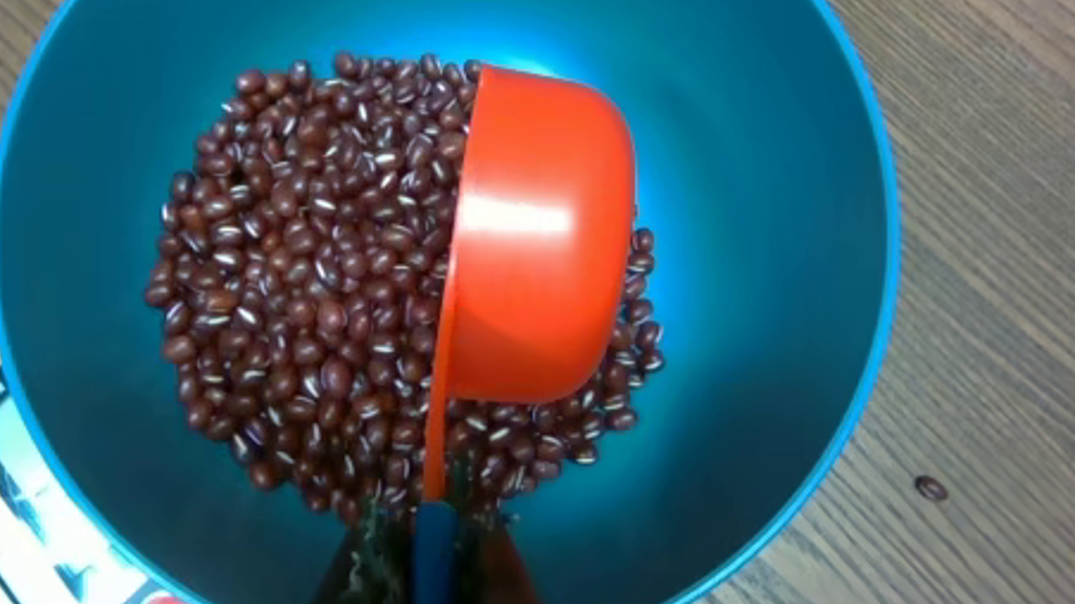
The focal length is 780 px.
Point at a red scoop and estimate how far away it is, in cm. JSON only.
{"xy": [531, 258], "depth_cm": 11.9}
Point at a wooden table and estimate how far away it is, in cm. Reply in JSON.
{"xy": [1031, 422], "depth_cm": 23.3}
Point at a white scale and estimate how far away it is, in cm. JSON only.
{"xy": [10, 493], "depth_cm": 21.2}
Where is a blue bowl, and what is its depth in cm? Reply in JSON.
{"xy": [771, 160], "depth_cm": 17.0}
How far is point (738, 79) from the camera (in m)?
0.17
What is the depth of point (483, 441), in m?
0.18
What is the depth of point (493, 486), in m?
0.18
